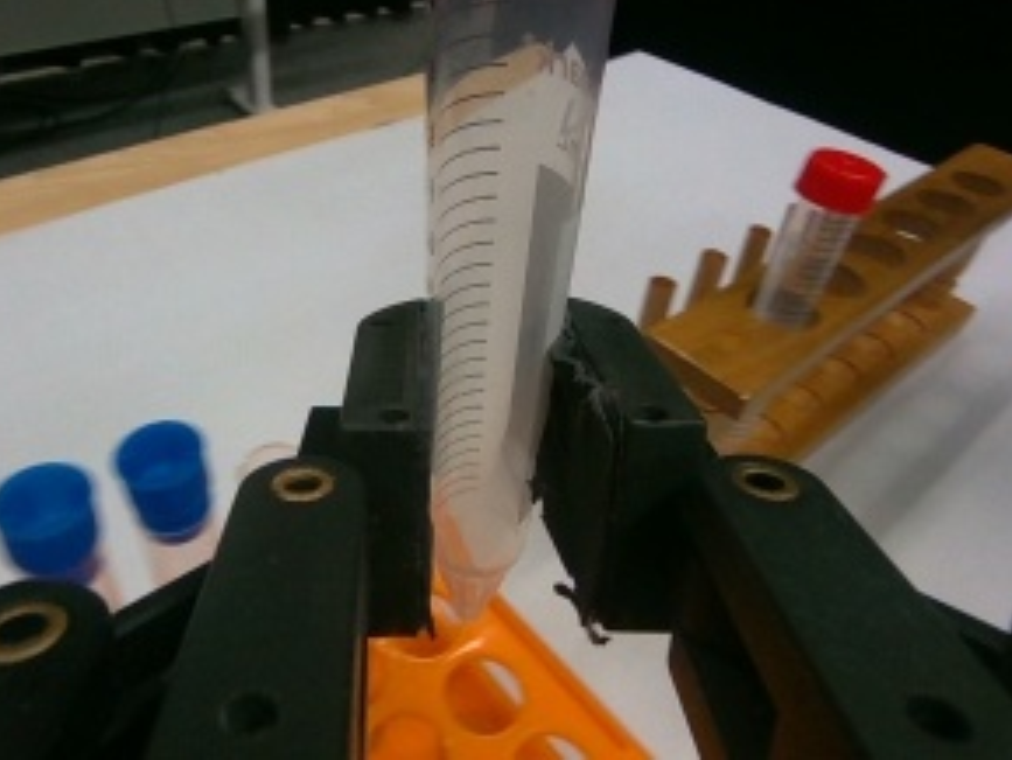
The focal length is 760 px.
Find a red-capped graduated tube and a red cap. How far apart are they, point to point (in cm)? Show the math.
Red-capped graduated tube: pixel (484, 271), depth: about 7.2 cm
Red cap: pixel (842, 176), depth: about 20.4 cm
Difference across the image: about 11.5 cm
Depth difference = 20.4 - 7.2 = 13.2 cm
Total distance = sqrt(difference across the image^2 + depth difference^2) = sqrt(11.5^2 + 13.2^2) = 17.5 cm
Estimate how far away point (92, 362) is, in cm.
32.1
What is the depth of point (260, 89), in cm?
186.4
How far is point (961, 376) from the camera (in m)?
0.349
